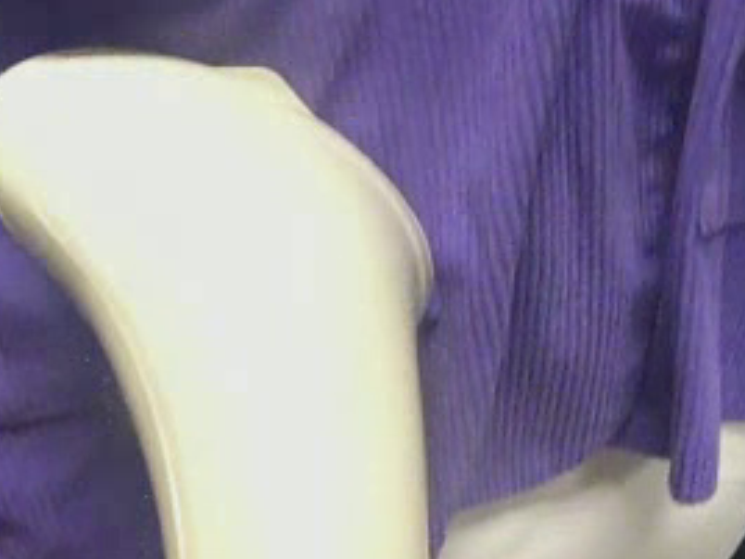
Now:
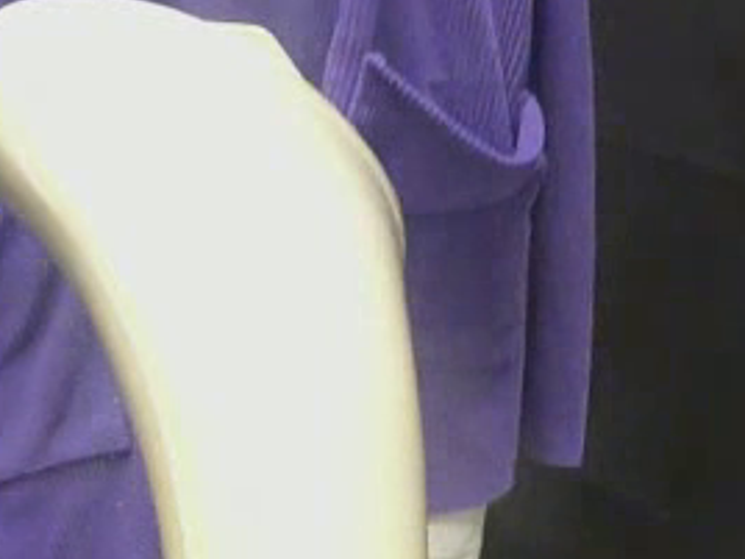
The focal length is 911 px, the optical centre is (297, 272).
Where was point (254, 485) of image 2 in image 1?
moved
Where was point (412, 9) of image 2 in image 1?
out of view
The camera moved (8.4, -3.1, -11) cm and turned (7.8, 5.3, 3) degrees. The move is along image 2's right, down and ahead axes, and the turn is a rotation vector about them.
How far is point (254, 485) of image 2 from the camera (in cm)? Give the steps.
Same point in image 1: it moved, so can't triangulate
Depth by eye ≈ 11.4 cm
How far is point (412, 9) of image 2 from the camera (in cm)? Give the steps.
Same point in image 1: out of view, so can't triangulate
Depth by eye ≈ 34.4 cm
